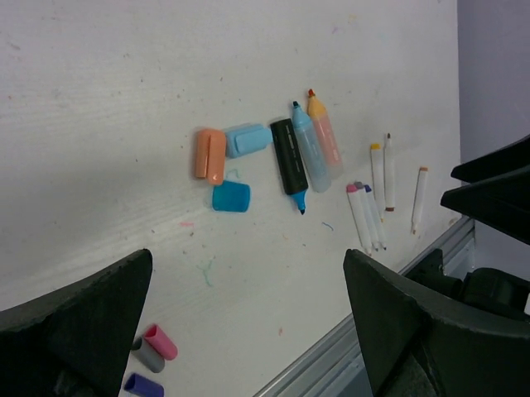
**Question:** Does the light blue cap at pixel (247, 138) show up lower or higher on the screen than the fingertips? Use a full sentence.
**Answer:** The light blue cap at pixel (247, 138) is higher in the photo.

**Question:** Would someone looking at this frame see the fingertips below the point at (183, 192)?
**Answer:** Yes.

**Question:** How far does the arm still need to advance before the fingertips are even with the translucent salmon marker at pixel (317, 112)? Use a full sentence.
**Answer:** The approach depth from the fingertips to the translucent salmon marker at pixel (317, 112) is about 21.8 cm.

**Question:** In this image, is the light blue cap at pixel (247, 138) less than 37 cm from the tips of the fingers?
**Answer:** yes

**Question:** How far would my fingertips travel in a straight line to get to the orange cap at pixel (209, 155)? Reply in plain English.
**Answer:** Straight-line range from the fingertips to the orange cap at pixel (209, 155): 13.0 cm.

